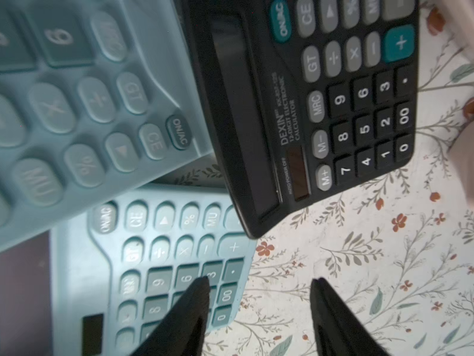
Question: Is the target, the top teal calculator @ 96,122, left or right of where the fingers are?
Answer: Left

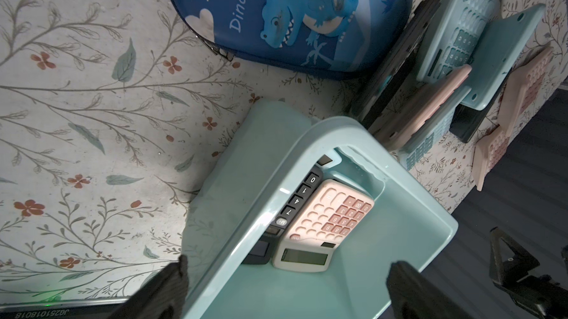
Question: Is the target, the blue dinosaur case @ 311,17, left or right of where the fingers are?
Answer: Right

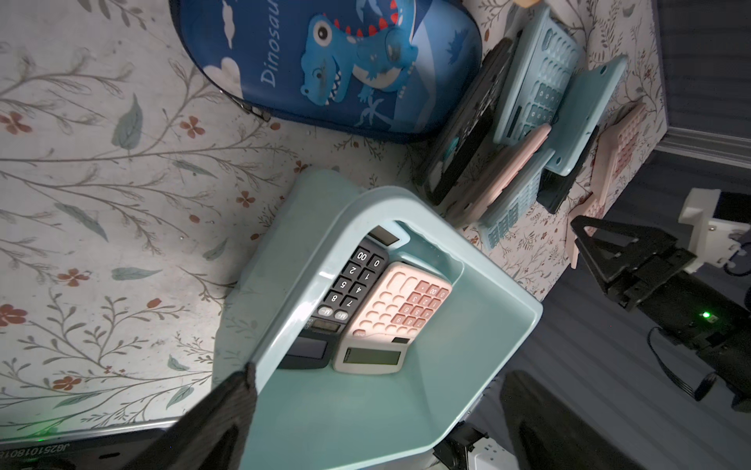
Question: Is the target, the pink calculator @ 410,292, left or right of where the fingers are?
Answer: Right

